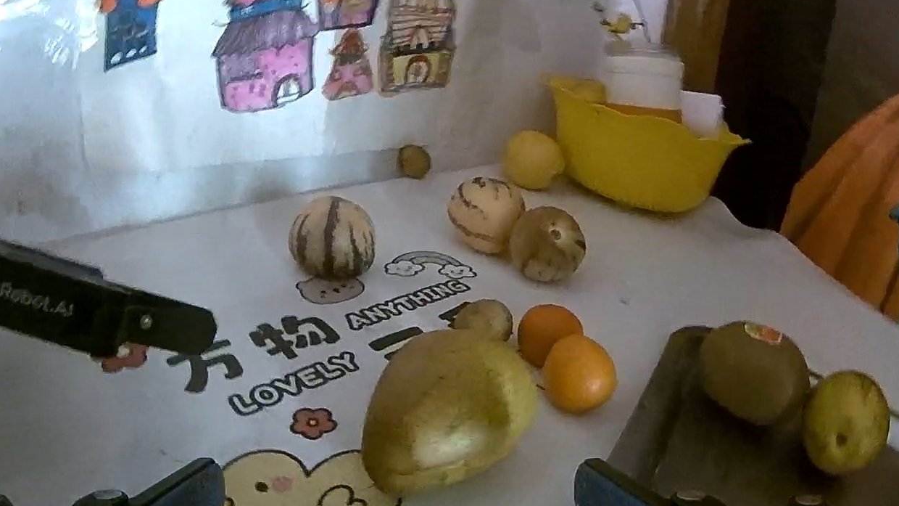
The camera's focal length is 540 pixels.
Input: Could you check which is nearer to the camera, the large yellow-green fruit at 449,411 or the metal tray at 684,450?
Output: the large yellow-green fruit
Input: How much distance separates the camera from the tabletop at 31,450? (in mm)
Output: I'd say 185 millimeters.
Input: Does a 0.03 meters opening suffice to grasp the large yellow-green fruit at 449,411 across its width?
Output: no
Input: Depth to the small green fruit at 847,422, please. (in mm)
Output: Its depth is about 186 millimeters.
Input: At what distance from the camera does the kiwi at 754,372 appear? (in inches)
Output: The depth is 8.7 inches.
